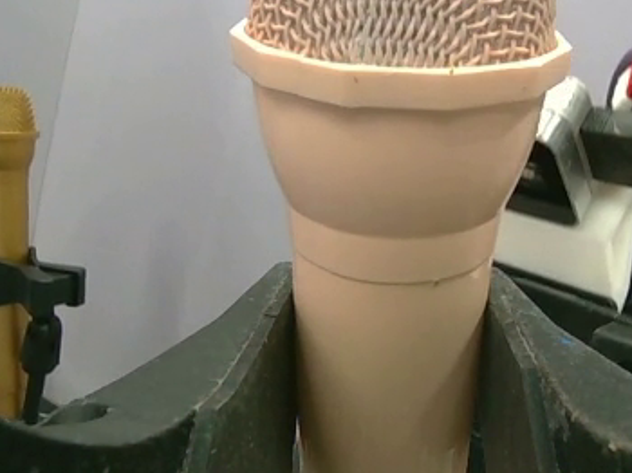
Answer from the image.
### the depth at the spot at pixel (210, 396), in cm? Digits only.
8.2

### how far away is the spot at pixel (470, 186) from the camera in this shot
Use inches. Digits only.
3.9

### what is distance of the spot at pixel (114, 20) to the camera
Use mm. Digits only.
755

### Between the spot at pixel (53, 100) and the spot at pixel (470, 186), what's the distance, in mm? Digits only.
801

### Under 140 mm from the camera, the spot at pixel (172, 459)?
yes

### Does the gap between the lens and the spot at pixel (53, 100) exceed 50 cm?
yes

